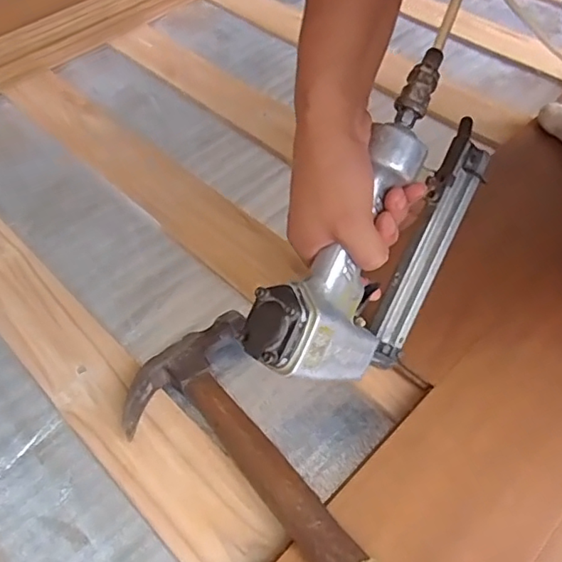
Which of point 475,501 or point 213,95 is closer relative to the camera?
point 475,501

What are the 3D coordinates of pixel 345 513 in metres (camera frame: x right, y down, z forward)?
(0.049, 0.177, 0.421)

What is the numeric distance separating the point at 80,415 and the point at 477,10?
2.950ft

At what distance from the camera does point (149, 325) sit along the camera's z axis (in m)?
0.551

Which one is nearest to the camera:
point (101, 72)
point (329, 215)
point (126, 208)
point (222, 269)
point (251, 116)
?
point (329, 215)

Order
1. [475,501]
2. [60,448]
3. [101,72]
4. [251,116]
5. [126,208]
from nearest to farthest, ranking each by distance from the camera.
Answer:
1. [475,501]
2. [60,448]
3. [126,208]
4. [251,116]
5. [101,72]

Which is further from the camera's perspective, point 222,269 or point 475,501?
point 222,269

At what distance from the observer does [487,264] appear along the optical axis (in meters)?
0.577

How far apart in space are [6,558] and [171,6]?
33.03 inches

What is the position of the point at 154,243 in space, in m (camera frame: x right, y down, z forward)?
(-0.143, -0.042, 0.628)

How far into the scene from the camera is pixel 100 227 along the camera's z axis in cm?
64.1

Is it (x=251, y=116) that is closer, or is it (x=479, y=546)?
(x=479, y=546)

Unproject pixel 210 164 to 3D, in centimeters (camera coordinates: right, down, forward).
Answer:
(-9.1, -15.0, 71.7)

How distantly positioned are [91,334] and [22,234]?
0.186 metres

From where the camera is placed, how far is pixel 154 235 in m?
0.638

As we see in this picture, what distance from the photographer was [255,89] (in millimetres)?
806

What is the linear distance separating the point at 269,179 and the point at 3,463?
41.5 cm

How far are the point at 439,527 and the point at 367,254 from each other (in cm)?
21.3

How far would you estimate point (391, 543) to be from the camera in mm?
407

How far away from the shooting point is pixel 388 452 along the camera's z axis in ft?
1.476

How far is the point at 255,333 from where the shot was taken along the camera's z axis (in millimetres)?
398

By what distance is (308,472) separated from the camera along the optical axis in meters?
0.467

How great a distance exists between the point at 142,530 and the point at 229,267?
273 millimetres
